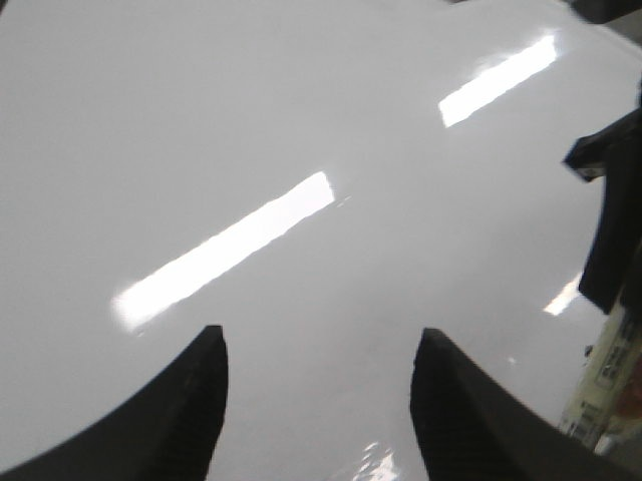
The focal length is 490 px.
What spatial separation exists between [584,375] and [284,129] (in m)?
0.343

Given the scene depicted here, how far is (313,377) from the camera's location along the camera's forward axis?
0.343m

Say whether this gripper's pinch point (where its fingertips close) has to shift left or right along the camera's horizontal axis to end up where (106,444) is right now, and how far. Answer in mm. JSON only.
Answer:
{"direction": "left", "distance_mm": 29}

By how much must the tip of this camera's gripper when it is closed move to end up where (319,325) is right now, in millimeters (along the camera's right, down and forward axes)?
(-1, 44, 249)

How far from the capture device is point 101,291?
0.361 m

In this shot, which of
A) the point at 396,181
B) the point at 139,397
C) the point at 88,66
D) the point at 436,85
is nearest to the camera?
the point at 139,397

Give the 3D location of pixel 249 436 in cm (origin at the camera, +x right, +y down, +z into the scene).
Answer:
(-4.6, 13.8, 31.8)

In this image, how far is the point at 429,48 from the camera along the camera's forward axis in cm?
57.1

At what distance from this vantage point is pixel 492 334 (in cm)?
37.7

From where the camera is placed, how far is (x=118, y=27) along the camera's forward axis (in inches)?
20.85

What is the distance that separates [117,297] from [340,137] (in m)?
0.243

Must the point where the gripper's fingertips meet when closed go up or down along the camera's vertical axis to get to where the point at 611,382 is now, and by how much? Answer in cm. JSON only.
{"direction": "down", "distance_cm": 2.8}

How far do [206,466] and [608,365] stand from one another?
159 mm

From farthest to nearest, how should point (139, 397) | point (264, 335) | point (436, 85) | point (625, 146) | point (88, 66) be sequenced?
point (436, 85)
point (88, 66)
point (264, 335)
point (625, 146)
point (139, 397)

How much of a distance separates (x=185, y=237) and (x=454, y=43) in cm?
39.4

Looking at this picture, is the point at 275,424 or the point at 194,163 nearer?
the point at 275,424

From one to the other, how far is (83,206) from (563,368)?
0.389 meters

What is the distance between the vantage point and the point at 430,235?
42.2cm

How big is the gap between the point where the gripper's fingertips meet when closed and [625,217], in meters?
0.151

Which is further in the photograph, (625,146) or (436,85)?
(436,85)

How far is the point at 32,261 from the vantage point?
0.368 metres

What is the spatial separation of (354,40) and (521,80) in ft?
0.629

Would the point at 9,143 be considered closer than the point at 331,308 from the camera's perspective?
No

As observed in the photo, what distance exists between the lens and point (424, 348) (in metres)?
0.109

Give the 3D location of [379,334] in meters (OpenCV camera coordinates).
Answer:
(0.043, 0.084, 0.367)

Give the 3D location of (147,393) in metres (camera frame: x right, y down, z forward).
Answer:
(-0.029, 0.029, 0.083)

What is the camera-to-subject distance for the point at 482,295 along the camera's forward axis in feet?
1.296
